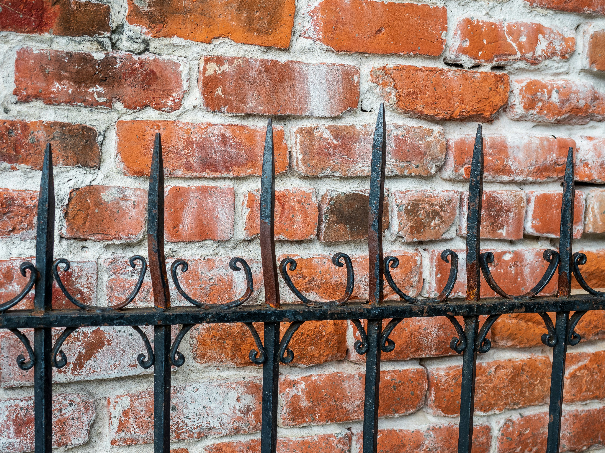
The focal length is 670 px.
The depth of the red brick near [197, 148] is 855 mm.
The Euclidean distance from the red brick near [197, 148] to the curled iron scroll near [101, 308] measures 245 mm.
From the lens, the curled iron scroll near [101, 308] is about 716 mm away.
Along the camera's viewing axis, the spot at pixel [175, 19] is 842 mm out.
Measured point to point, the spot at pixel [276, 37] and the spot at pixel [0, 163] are 375 mm apart.
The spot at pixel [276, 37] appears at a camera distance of 879 mm.
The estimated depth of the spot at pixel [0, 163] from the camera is 799 mm.
